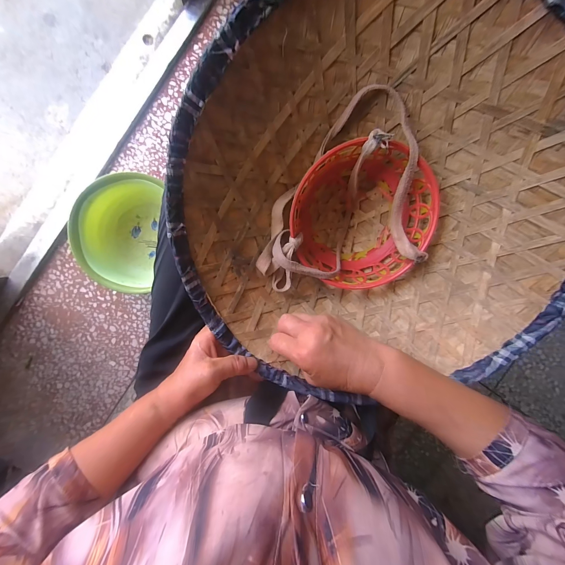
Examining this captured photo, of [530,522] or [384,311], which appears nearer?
[530,522]

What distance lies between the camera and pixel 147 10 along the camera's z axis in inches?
24.79

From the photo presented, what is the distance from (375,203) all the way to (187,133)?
10.78 inches

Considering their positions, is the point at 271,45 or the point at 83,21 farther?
the point at 83,21

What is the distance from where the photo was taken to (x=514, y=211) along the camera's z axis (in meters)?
0.287

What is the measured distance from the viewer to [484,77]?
0.248 metres

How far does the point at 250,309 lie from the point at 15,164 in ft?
2.505

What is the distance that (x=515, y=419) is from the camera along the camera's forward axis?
0.755ft

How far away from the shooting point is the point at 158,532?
162mm

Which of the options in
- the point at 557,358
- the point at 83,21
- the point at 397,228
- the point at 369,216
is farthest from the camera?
the point at 557,358

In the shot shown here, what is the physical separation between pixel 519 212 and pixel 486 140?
0.088 metres

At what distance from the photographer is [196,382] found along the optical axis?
266mm

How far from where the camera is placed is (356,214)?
1.347 ft

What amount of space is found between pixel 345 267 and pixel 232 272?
0.170 meters

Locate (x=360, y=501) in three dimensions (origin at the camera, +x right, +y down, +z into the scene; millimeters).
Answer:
(54, 153, 177)

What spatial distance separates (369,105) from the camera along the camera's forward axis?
29.1 centimetres

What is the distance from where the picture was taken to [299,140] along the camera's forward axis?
0.305 m

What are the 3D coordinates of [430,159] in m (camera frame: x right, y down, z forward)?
(0.183, -0.153, 0.316)

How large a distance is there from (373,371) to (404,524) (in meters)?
0.111

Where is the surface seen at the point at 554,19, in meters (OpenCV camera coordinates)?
(0.221, -0.214, 0.207)

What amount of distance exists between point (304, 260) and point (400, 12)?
25.2 cm

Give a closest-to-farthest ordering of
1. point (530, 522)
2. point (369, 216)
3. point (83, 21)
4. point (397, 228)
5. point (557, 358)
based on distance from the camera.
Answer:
point (530, 522) < point (397, 228) < point (369, 216) < point (83, 21) < point (557, 358)

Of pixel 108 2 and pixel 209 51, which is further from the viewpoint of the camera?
pixel 108 2
